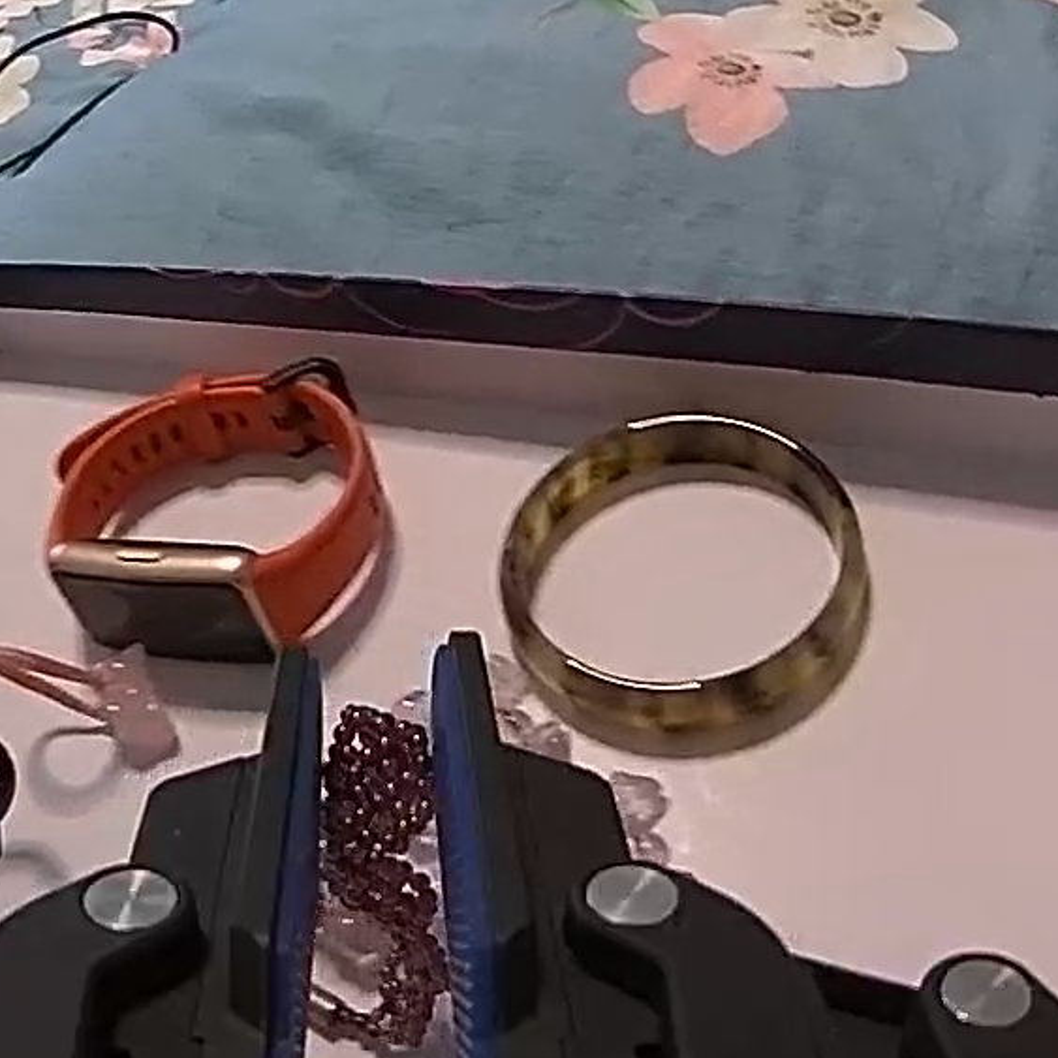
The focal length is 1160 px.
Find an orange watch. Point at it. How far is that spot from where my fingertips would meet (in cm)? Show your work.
Where the fingertips would meet: pixel (377, 715), depth ≈ 12.9 cm
Orange watch: pixel (136, 592), depth ≈ 19.9 cm
Forward = object depth - fingertip depth = 19.9 - 12.9 = 7.0 cm
Right of the fingertips ≈ -4.2 cm
Down from the fingertips ≈ -0.2 cm
Distance = sqrt(forward^2 + right^2 + down^2) = sqrt(7.0^2 + (-4.2)^2 + (-0.2)^2) = 8.2 cm
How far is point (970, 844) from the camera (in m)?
0.141
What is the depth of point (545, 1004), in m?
0.074
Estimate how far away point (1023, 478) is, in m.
0.178
